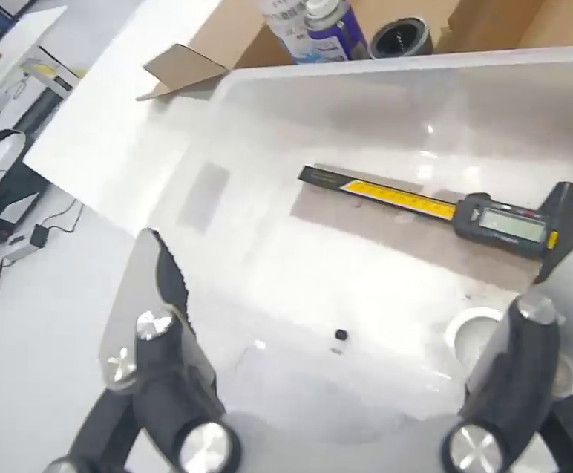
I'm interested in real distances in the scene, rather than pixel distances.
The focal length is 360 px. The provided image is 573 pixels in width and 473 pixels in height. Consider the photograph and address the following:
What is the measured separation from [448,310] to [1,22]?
7302 mm

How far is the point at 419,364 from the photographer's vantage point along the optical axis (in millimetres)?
236

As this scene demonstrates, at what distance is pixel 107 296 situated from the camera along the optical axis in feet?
5.343

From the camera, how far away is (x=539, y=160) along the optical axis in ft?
0.748

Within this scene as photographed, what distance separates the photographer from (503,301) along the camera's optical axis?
21.9 cm

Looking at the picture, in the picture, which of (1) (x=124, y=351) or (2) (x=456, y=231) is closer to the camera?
(1) (x=124, y=351)

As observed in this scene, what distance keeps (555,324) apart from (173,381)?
0.271 ft

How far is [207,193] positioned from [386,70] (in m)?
0.181

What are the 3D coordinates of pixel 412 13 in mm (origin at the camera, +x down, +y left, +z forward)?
(-250, -138, 363)

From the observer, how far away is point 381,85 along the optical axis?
24.7cm

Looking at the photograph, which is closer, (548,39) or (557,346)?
(557,346)

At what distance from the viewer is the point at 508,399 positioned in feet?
0.206

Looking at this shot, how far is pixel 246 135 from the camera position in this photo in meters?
0.338

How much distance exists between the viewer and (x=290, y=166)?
0.372m

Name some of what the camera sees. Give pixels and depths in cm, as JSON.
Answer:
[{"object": "digital caliper", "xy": [459, 211], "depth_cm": 24.0}]

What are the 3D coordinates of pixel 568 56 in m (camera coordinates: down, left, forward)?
(-0.093, -0.145, 0.154)

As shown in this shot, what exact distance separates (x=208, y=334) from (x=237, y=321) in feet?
0.107

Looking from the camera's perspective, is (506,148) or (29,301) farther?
(29,301)
